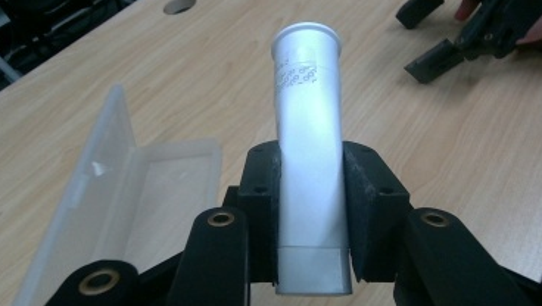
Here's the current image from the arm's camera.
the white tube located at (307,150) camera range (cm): 9.9
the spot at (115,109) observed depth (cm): 21.1
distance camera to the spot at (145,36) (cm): 42.0
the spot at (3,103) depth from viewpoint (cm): 38.8
